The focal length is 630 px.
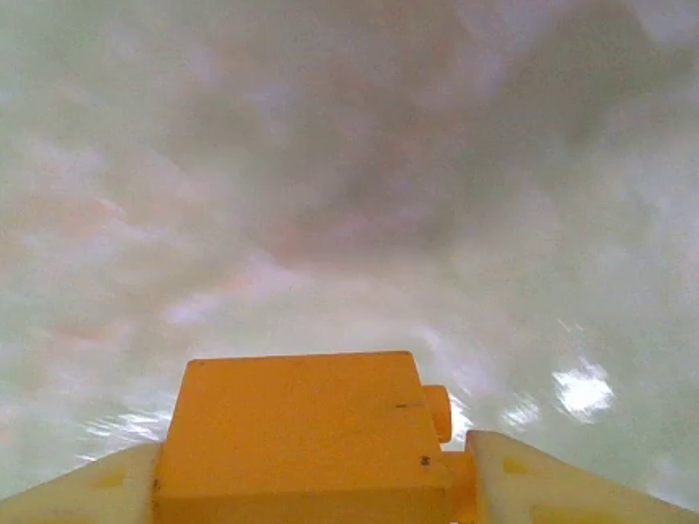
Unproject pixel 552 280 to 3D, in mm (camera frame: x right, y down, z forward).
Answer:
(49, 4, 158)

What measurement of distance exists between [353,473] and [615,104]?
109 mm

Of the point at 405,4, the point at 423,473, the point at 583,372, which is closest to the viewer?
the point at 423,473

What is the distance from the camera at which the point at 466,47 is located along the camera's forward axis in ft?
0.472

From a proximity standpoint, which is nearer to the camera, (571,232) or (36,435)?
(571,232)

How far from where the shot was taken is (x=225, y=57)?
0.147 metres

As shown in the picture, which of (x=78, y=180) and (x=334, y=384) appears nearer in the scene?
(x=334, y=384)

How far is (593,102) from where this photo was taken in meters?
0.146

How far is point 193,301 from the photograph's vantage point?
6.48 inches

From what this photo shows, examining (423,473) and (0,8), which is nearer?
(423,473)

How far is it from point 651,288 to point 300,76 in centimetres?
9.8

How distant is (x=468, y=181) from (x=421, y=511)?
0.301ft

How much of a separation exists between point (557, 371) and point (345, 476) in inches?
3.99

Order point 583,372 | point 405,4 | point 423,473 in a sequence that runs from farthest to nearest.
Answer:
point 583,372
point 405,4
point 423,473

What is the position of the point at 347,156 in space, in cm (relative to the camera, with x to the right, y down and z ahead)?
(-0.1, -2.6, 15.2)

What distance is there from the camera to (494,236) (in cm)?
15.6

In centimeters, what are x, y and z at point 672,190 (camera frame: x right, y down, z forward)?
(7.4, -1.7, 15.0)

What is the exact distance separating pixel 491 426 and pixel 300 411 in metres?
0.095

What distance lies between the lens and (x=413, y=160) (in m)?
0.152

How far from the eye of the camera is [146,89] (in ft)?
0.491

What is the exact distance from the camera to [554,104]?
0.146m

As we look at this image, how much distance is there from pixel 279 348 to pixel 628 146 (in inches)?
3.87

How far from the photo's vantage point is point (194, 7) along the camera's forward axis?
14.4 cm
